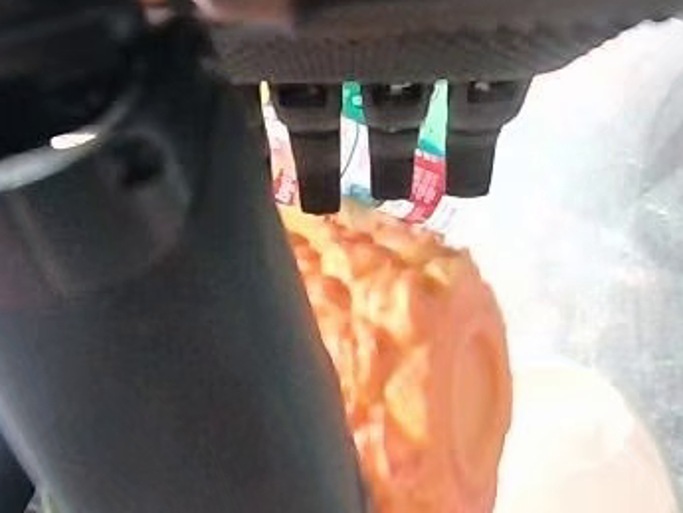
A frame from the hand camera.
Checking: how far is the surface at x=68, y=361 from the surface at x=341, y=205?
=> About 7cm.
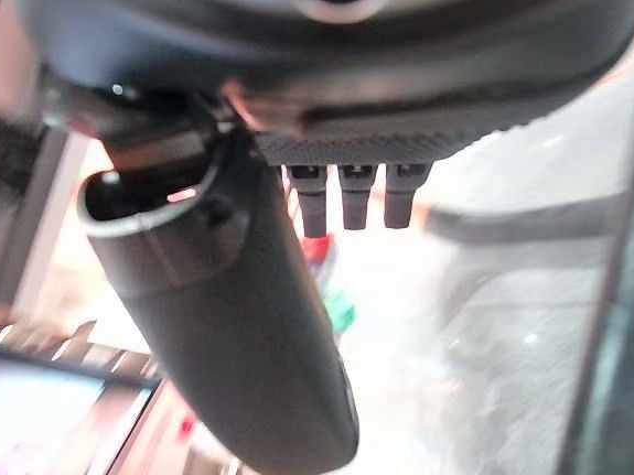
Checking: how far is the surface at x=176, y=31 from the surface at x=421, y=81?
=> About 3cm.
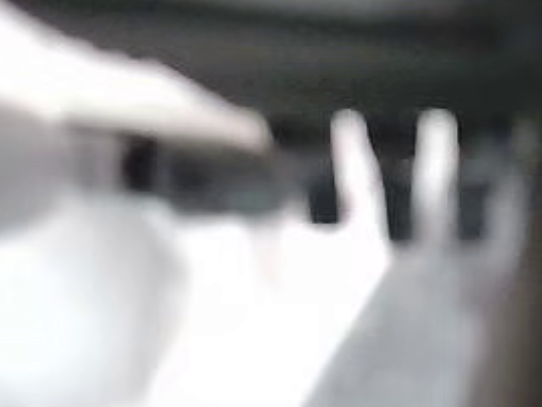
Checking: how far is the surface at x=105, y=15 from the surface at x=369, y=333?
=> About 39cm.
